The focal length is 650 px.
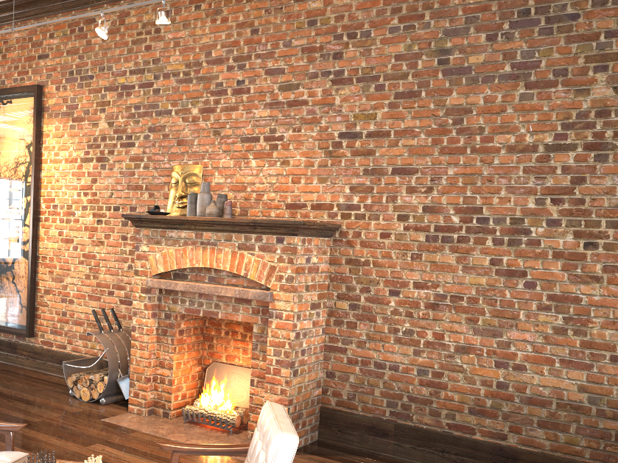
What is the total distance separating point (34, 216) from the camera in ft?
25.3

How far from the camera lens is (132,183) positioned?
6.95m

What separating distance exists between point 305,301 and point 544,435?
6.79ft

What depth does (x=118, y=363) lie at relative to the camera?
6.96 meters

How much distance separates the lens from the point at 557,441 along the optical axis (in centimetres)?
467

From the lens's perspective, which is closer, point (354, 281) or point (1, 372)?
point (354, 281)

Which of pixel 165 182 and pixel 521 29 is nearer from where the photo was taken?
pixel 521 29

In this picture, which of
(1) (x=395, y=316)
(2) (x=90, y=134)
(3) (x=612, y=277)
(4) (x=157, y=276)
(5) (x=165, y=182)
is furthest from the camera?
(2) (x=90, y=134)

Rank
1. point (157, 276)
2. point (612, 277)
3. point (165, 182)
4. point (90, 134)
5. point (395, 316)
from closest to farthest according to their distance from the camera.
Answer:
1. point (612, 277)
2. point (395, 316)
3. point (157, 276)
4. point (165, 182)
5. point (90, 134)

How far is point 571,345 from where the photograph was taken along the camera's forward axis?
183 inches

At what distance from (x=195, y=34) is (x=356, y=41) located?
1.82 m

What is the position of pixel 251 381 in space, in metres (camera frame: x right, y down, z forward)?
(-0.49, 1.29, 5.52)

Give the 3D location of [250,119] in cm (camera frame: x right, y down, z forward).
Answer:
(-55, -104, 618)

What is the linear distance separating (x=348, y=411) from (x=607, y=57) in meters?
3.36

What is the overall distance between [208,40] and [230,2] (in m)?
0.41

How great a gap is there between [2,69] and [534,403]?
723 centimetres

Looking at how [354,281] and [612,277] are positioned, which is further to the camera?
[354,281]

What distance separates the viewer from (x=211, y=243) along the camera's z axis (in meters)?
5.67

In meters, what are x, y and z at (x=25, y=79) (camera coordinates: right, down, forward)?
(-3.43, -1.83, 7.93)

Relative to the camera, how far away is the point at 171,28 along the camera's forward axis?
6728mm

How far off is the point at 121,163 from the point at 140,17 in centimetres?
154

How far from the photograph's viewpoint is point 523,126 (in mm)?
4903

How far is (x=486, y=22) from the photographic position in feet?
16.7
